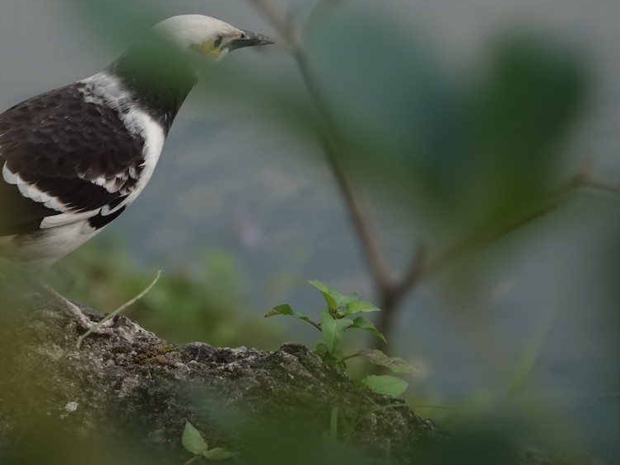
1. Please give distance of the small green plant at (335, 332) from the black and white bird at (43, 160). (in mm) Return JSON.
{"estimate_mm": 178}
